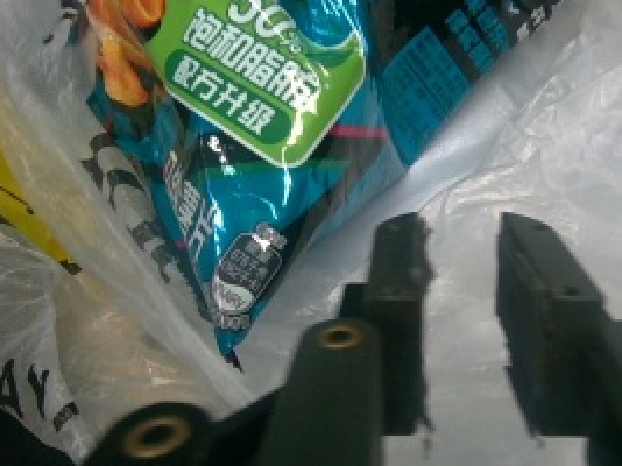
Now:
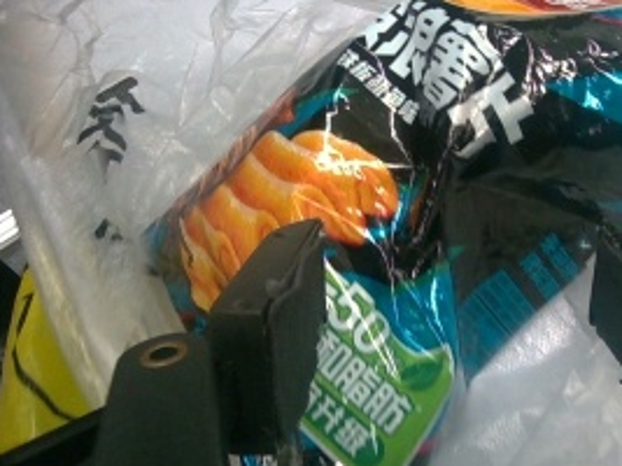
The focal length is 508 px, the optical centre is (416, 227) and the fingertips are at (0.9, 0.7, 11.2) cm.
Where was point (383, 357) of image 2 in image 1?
[285, 39]
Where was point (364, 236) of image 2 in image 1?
out of view
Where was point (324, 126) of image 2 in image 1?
out of view
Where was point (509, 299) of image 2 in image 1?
[438, 64]
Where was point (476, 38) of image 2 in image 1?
out of view
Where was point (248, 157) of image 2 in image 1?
out of view
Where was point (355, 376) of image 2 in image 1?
[257, 60]
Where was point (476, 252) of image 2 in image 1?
out of view
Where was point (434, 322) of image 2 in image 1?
[340, 10]
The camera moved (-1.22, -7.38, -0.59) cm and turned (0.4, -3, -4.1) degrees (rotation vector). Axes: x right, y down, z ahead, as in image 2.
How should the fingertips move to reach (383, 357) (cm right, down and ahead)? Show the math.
In image 1: (285, 39)
Lens distortion: small
With the camera's turn undone = (285, 39) rotated by (-0.4, 3, 4.1) degrees = (327, 37)
Disparity in y = 37 − 357 = -320 px
Pixels from centre = 37 − 227 = -190 px
Depth = (focal length × move down − pixels from centre × move ahead) ÷ disparity = (508 × (-7.38) − (-190) × (-0.59)) ÷ (-320) = (-3749.04 − 112.1) ÷ (-320) = -3861.14 ÷ (-320) = 12.1 cm
Right of the camera = (x − centre x) × depth ÷ focal length = (383 − 416) × 12.1 ÷ 508 = -0.8 cm
Down from the camera = (y − centre y) × depth ÷ focal length = (357 − 227) × 12.1 ÷ 508 = 3.1 cm
Offset = (right, down, depth) − fingertips = (-0.8, 3.1, 12.1) − (0.9, 0.7, 11.2) = (-1.7, 2.4, 0.9) cm
Is that point where the fingertips would close? no
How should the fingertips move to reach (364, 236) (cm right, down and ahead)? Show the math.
In image 1: out of view, so can't triangulate
Estimated depth ≈ 12.9 cm
Right of the camera = (x − centre x) × depth ÷ focal length = (364 − 416) × 12.9 ÷ 508 = -1.3 cm
Down from the camera = (y − centre y) × depth ÷ focal length = (236 − 227) × 12.9 ÷ 508 = 0.2 cm
Offset = (right, down, depth) − fingertips = (-1.3, 0.2, 12.9) − (0.9, 0.7, 11.2) = (-2.2, -0.5, 1.7) cm
Is that point where the fingertips would close? no
